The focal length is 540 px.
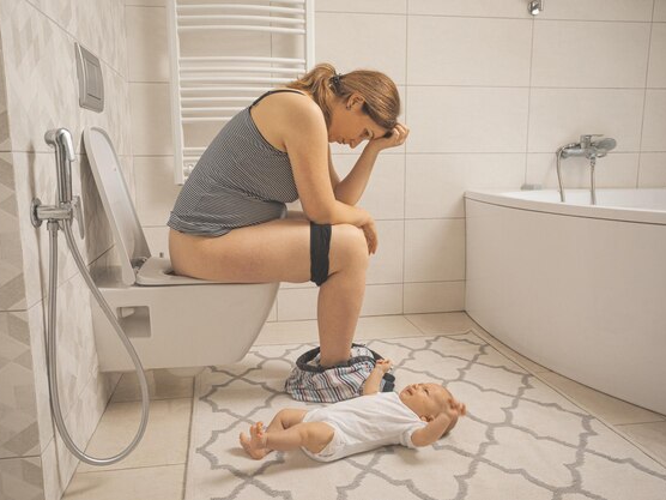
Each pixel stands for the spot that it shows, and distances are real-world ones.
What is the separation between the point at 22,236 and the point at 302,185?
0.65m

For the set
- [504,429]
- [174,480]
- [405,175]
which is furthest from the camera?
[405,175]

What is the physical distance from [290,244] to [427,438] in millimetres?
564

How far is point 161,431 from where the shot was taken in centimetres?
132

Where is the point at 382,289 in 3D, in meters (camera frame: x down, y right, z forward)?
(0.17, 0.21, 2.27)

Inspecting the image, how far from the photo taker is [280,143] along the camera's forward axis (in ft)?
4.37

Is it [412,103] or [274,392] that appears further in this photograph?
[412,103]

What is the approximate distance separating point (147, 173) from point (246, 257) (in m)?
0.88

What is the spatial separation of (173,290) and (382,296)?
112cm

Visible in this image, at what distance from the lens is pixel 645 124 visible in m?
2.39

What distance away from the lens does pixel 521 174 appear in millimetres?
2318

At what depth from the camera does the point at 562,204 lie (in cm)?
163

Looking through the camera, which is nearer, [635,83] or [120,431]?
[120,431]

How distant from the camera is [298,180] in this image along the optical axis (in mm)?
1346

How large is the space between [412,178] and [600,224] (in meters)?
0.85

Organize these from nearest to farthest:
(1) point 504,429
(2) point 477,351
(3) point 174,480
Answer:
(3) point 174,480 < (1) point 504,429 < (2) point 477,351

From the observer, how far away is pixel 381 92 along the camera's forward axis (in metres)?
1.37

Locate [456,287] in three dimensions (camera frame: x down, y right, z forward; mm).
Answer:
(161, 538, 2342)

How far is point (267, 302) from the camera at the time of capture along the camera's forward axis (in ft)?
4.57

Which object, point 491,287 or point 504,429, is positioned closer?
point 504,429

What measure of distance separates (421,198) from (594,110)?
2.81ft

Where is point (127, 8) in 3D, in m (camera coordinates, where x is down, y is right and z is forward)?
(-0.86, -0.74, 1.90)

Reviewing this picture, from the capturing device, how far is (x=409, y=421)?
4.04ft
